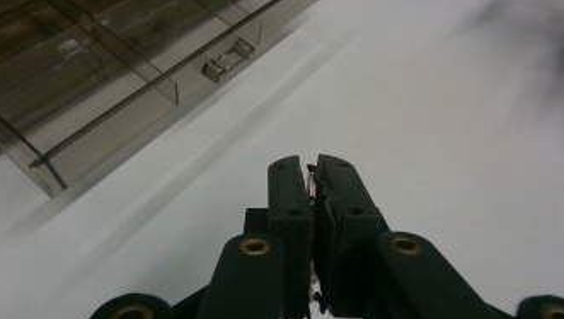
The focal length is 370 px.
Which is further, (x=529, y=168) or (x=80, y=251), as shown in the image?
(x=529, y=168)

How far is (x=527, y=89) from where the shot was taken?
0.314 metres

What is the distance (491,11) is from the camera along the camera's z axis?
1.213 feet

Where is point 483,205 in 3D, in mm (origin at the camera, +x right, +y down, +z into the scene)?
(132, 30, 244)

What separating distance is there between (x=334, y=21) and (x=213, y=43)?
16.0 centimetres

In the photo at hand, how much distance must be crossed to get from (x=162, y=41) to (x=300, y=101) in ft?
0.355

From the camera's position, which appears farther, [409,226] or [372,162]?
[372,162]

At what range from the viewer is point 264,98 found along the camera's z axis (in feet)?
0.873

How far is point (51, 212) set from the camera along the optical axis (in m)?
0.199

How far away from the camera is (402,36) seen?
327 millimetres

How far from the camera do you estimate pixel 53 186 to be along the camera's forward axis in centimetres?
16.4

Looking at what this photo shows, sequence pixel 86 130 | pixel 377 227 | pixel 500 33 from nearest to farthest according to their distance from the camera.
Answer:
pixel 377 227, pixel 86 130, pixel 500 33

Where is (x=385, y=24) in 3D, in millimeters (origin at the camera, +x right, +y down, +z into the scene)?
(91, -119, 334)

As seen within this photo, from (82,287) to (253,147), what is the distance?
0.410ft

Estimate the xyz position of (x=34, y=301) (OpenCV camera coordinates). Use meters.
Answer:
(-0.121, 0.069, 0.174)

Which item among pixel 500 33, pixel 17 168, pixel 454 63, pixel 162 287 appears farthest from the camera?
pixel 500 33

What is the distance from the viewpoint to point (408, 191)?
241 mm

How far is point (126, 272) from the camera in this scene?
0.616ft

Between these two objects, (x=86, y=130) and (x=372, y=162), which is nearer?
(x=86, y=130)

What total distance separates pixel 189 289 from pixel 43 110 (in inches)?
5.74

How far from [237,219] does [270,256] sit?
146mm

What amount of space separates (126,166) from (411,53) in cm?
24.2

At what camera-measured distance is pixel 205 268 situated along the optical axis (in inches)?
7.67
